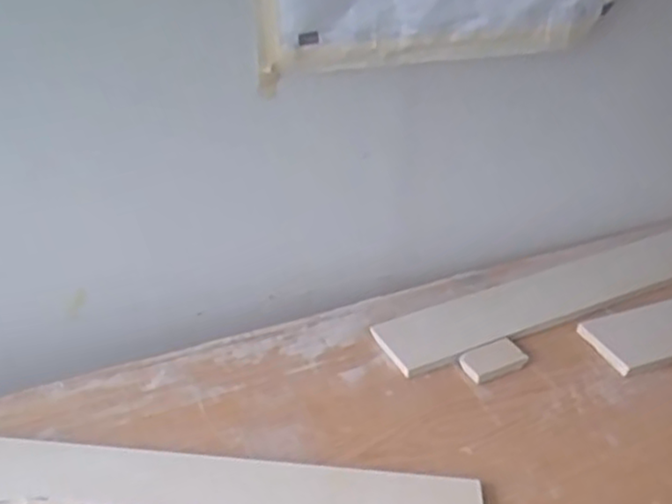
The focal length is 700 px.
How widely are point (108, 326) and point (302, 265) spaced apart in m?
0.32

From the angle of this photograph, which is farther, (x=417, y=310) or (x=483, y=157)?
(x=483, y=157)

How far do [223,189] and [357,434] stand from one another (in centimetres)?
38.9

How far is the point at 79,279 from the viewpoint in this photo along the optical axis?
3.200 ft

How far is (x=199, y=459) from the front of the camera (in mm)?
773

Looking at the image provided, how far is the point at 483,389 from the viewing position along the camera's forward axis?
904 millimetres

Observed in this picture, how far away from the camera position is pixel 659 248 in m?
1.21

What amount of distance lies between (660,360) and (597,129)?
44.9 cm

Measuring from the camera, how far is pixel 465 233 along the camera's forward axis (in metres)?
1.20

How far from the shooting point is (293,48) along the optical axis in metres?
0.93

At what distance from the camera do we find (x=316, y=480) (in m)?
0.75

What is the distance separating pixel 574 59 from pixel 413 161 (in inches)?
12.21

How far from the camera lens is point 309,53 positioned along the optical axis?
927 mm

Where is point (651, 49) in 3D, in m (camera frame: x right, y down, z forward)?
(0.520, -0.334, 1.190)

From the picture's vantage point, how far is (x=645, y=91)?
121.5 centimetres

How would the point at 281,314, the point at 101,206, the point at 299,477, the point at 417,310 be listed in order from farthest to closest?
the point at 281,314
the point at 417,310
the point at 101,206
the point at 299,477

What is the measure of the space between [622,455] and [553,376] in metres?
0.14

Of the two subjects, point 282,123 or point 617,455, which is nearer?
point 617,455

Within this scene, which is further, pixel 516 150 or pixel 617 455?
pixel 516 150

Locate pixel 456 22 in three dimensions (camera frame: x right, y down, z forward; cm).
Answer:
(15.7, -29.9, 92.6)

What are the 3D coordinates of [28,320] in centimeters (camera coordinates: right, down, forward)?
(-44.0, 9.8, 97.6)

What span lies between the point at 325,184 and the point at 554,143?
42.0 cm

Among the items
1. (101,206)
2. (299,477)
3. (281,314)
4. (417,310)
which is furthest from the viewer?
(281,314)
